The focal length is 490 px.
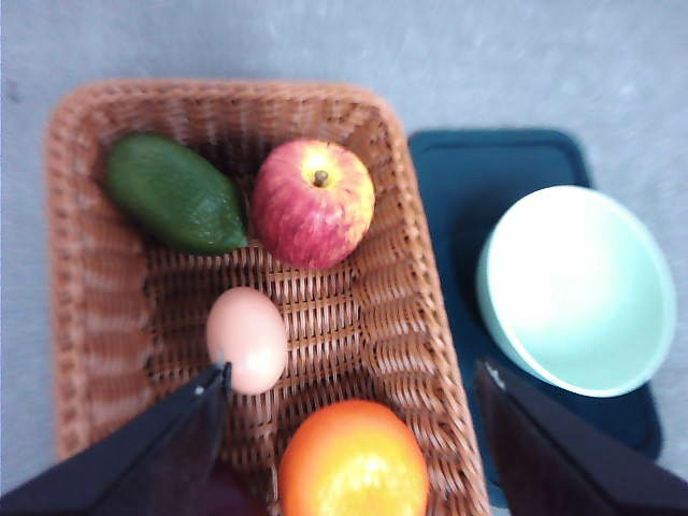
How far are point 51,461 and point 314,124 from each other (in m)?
0.244

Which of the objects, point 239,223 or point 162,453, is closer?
point 162,453

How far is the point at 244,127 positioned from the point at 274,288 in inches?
4.00

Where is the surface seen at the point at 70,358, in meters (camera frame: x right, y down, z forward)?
(-0.131, 0.046, 0.224)

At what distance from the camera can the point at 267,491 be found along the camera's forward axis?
281 millimetres

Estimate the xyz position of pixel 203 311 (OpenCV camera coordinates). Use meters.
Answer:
(-0.093, 0.033, 0.296)

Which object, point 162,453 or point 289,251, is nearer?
point 162,453

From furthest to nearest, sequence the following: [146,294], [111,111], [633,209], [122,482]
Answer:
[633,209] > [146,294] > [111,111] > [122,482]

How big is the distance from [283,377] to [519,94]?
31.2 cm

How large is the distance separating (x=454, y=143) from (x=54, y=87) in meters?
0.280

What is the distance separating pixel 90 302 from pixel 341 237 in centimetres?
12.9

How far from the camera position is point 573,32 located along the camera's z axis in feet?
1.527

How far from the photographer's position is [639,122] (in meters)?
0.458

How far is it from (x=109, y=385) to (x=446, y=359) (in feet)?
0.578

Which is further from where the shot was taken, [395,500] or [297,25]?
[297,25]

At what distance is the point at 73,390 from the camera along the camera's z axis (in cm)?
22.2

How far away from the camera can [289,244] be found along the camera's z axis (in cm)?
26.8

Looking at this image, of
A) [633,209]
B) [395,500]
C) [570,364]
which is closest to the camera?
[395,500]

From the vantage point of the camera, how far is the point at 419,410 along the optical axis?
285 mm

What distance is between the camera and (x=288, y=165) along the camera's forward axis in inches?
10.37

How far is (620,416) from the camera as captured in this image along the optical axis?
371mm

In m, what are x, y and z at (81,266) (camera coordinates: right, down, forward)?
(-0.134, 0.004, 0.238)

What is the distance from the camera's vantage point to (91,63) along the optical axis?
1.070ft
